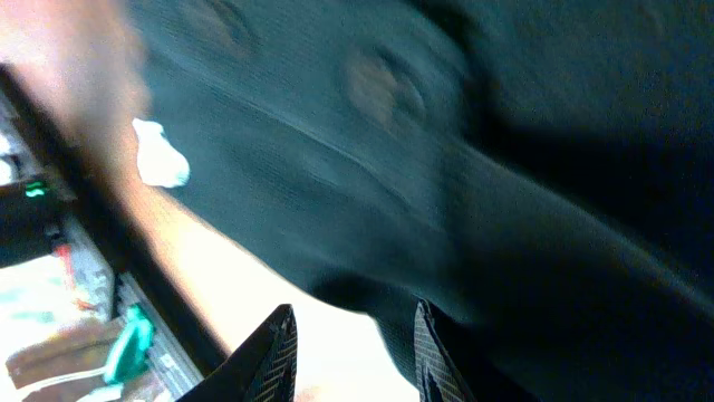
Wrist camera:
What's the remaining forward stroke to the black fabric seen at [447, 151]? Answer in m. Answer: ~0.032 meters.
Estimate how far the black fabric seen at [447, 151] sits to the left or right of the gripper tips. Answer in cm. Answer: Right by 2.8 centimeters.
